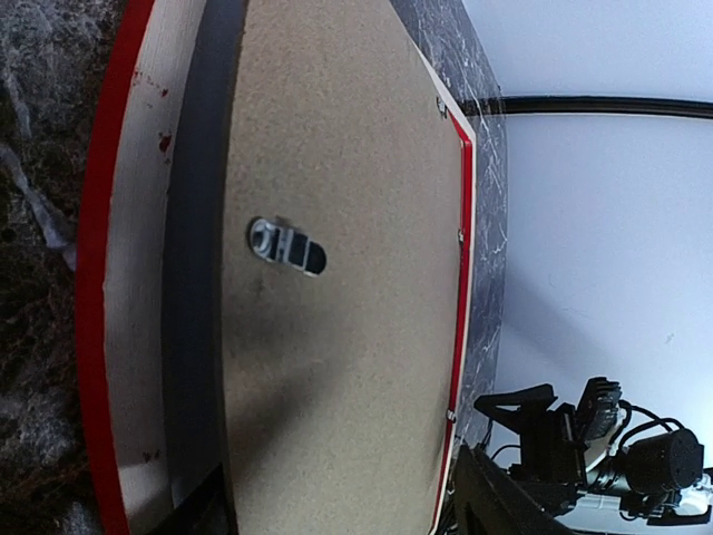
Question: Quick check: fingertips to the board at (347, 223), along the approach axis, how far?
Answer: 8.1 cm

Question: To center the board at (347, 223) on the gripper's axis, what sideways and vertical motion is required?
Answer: left 0.3 cm, up 4.3 cm

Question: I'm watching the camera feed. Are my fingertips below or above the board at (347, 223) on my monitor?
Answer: below

